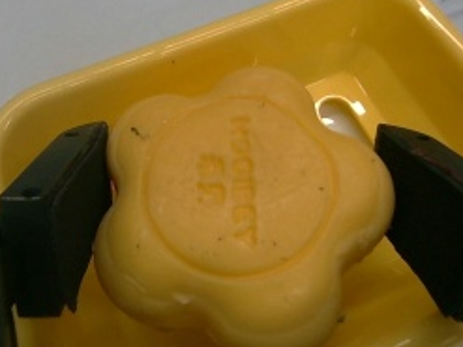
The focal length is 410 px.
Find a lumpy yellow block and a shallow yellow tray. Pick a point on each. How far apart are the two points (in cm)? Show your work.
Lumpy yellow block: pixel (252, 209), depth ≈ 6.6 cm
Shallow yellow tray: pixel (357, 34), depth ≈ 12.6 cm
Difference in the image plane ≈ 5.8 cm
Depth difference = 12.6 - 6.6 = 6.0 cm
Distance = sqrt(difference in the image plane^2 + depth difference^2) = sqrt(5.8^2 + 6.0^2) = 8.3 cm
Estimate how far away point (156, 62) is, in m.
0.109
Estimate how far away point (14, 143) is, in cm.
10.3
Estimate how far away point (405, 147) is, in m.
0.083
